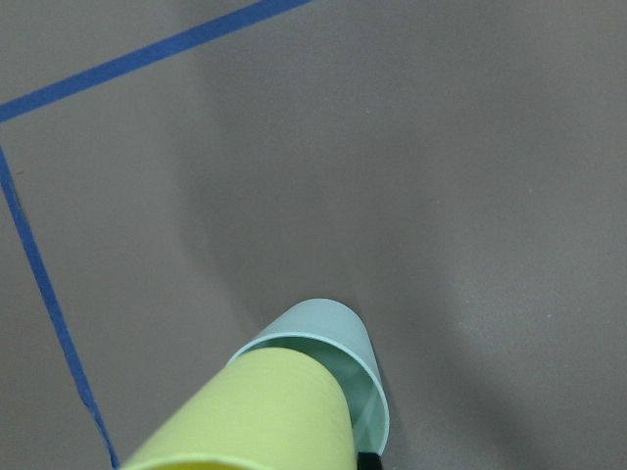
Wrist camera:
straight-line distance the yellow cup at pixel x=255, y=412 to the spot at pixel x=86, y=387 (inches):
10
dist the spot at pixel x=542, y=224 to the spot at pixel x=54, y=130 (inches):
12
measured depth of the spot at pixel x=264, y=316 (inches):
11
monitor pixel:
Not visible.
